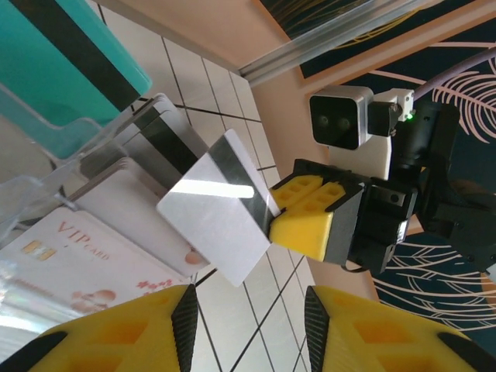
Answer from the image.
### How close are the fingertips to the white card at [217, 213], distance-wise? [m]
0.072 meters.

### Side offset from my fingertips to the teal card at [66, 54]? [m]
Left 0.074 meters.

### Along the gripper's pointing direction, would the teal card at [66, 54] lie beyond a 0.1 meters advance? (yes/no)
No.

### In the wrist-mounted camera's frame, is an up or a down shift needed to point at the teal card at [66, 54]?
Up.

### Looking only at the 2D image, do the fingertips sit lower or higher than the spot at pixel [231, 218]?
Lower.

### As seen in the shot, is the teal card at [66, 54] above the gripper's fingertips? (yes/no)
Yes.

